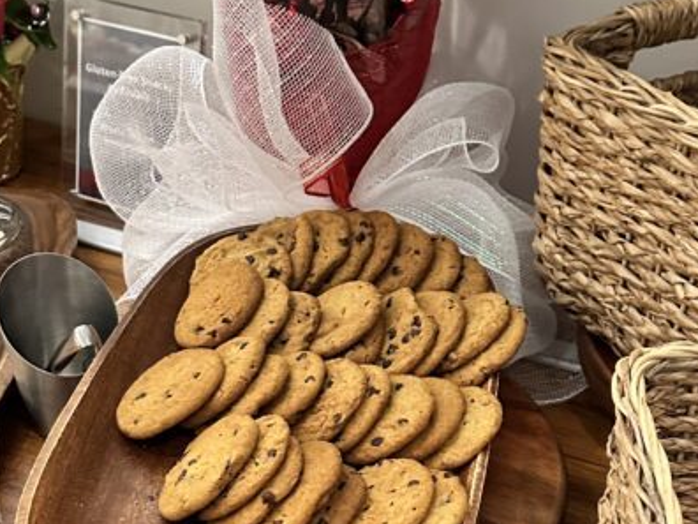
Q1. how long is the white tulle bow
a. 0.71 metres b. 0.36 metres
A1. b.

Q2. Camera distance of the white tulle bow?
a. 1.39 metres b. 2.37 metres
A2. a.

